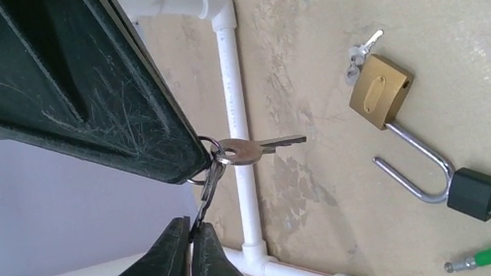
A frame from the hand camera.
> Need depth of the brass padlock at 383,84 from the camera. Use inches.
roughly 15 inches
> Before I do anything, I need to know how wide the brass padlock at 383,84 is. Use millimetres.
roughly 46 millimetres
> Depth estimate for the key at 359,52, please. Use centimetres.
roughly 42 centimetres
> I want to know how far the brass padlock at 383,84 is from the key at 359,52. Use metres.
roughly 0.05 metres
